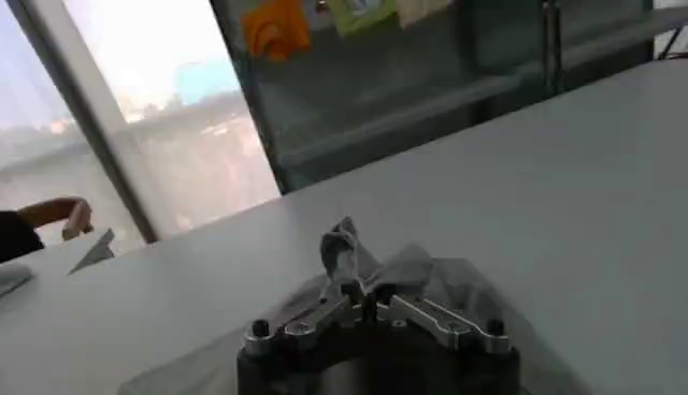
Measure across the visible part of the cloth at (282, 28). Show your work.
Actual span ~ 18.3 cm
Edges: (246, 41), (306, 20)
Apparent span = sqrt((306 - 246)**2 + (41 - 20)**2) = 64 px
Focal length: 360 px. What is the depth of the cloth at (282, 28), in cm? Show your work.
Distance = focal length * actual span / apparent span = 360 * 18.3 / 64 = 102.9 cm
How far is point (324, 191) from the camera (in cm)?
58.0
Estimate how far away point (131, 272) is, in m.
0.506
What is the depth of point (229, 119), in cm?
161.6
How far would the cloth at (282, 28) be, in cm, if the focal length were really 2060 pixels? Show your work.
Distance = focal length * actual span / apparent span = 2060 * 18.3 / 64 = 589.0 cm
